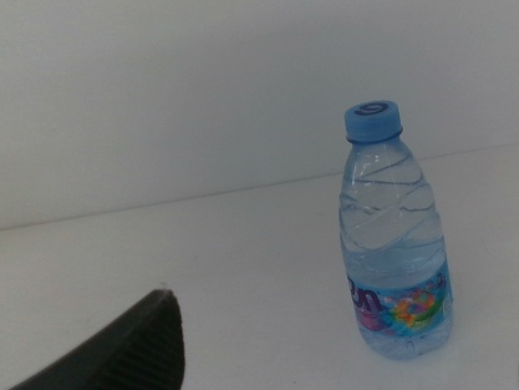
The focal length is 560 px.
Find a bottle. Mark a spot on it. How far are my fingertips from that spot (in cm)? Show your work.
Where the fingertips would meet: pixel (355, 330), depth ≈ 11.9 cm
Bottle: pixel (391, 232), depth ≈ 33.2 cm
Forward = object depth - fingertip depth = 33.2 - 11.9 = 21.3 cm
Right of the fingertips ≈ 3.3 cm
Down from the fingertips ≈ -0.1 cm
Total distance = √(forward² + right² + down²) = √(21.3² + 3.3² + (-0.1)²) = 21.6 cm
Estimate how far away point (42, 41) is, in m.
0.605
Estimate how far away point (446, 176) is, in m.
0.601
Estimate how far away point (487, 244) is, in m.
0.470
